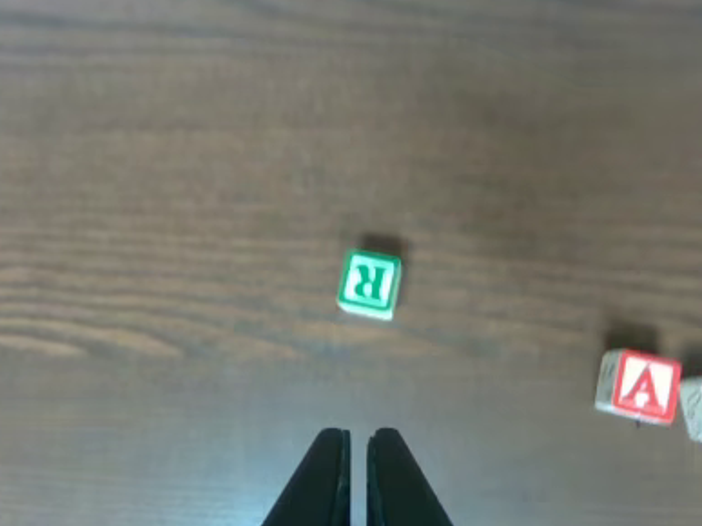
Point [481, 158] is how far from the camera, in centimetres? roughly 35.3 centimetres
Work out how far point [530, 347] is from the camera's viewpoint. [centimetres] roughly 32.9 centimetres
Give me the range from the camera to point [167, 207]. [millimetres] roughly 368 millimetres
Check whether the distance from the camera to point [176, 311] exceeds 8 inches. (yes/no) yes
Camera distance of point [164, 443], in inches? roughly 13.4 inches
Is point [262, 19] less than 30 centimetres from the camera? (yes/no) no
